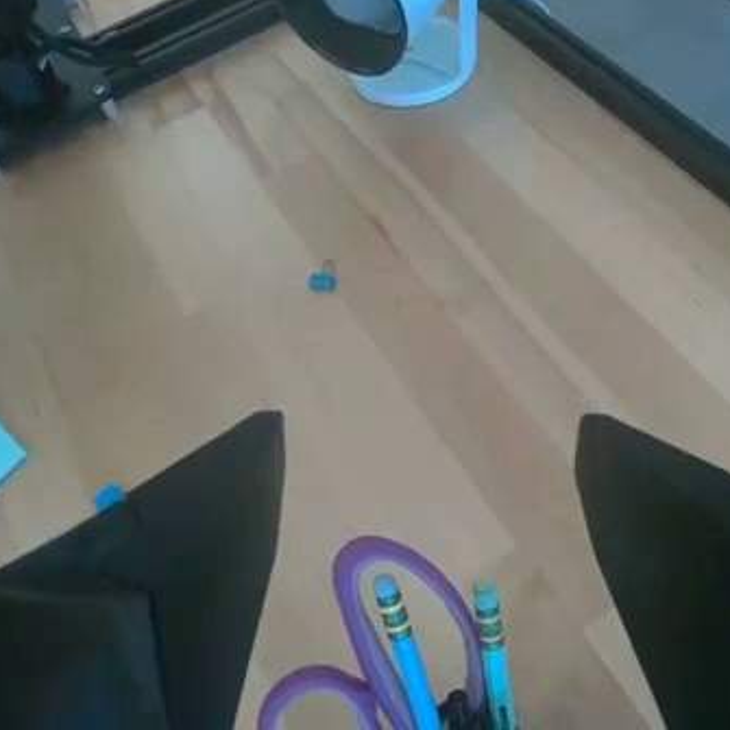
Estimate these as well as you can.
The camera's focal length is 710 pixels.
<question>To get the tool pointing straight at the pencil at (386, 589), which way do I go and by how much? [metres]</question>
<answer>left 0.007 m; down 0.088 m</answer>
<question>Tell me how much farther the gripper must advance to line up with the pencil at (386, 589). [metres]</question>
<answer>about 0.074 m</answer>
